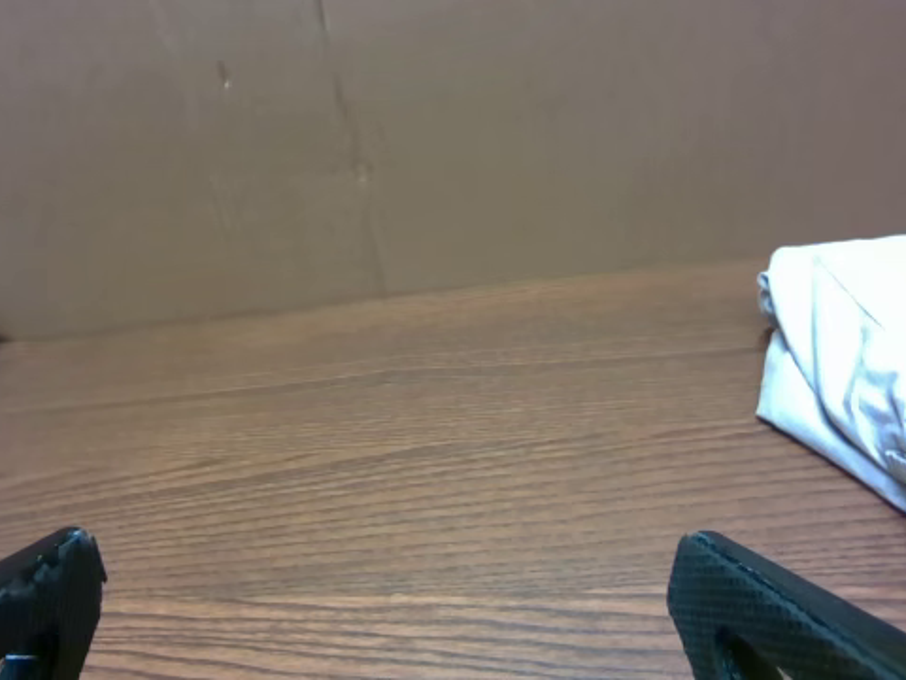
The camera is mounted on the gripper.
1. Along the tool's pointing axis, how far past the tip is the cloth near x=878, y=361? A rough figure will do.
approx. 0.21 m
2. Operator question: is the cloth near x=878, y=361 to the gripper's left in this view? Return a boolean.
false
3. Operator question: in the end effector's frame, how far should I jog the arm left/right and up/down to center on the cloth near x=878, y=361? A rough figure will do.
0.25 m to the right, 0.07 m down
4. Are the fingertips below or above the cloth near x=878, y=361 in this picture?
below
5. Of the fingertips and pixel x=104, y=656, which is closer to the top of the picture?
the fingertips
